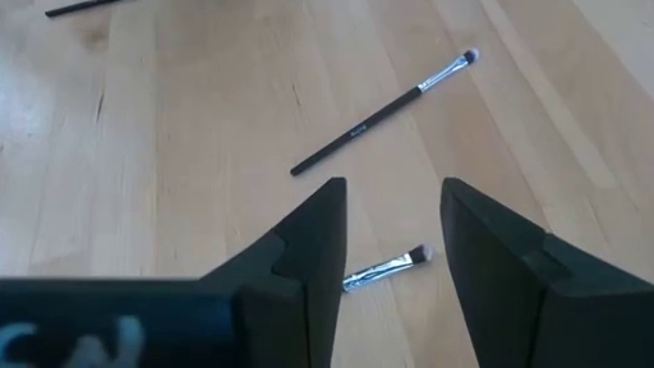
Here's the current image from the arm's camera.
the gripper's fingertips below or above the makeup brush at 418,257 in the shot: above
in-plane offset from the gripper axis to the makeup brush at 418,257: right by 25 millimeters, down by 87 millimeters
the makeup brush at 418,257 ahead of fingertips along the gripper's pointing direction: 99 millimeters
